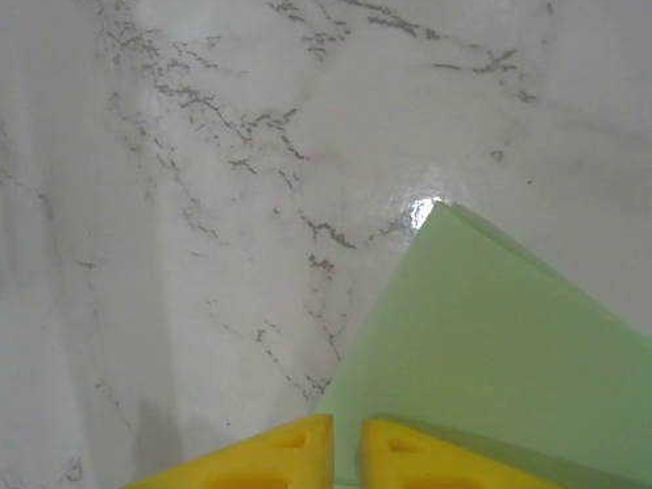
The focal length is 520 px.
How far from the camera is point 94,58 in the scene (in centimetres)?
17.6

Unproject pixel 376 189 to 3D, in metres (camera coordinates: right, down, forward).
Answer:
(0.010, -0.010, 0.098)

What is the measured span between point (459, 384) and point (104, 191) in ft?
0.43

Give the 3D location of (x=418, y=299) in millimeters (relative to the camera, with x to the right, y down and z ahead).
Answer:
(16, 10, 89)

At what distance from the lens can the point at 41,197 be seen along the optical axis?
0.20 m

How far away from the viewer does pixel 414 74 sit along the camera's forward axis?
0.304ft

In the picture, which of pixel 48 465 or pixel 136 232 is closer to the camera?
pixel 136 232

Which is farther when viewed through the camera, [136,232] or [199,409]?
[136,232]

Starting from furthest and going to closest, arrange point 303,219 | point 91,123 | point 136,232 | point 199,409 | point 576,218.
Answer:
point 91,123 > point 136,232 > point 199,409 > point 303,219 > point 576,218

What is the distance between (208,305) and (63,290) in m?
0.08

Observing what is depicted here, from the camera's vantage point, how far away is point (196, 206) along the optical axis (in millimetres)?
135

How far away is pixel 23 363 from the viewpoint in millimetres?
211

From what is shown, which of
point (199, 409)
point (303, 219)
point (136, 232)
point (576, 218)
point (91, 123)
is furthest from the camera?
point (91, 123)

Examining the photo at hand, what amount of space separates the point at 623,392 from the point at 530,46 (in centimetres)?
5.2

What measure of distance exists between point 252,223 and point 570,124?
0.07 m

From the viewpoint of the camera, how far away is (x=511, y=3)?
3.18 inches

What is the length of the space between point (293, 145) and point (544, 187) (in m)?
0.06

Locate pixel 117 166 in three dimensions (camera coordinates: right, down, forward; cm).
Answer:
(-6.4, -2.4, 16.3)

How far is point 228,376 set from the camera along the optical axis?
0.13m

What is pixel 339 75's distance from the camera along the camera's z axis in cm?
10.4

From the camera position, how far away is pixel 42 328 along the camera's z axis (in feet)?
0.65

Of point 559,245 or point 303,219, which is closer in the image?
point 559,245
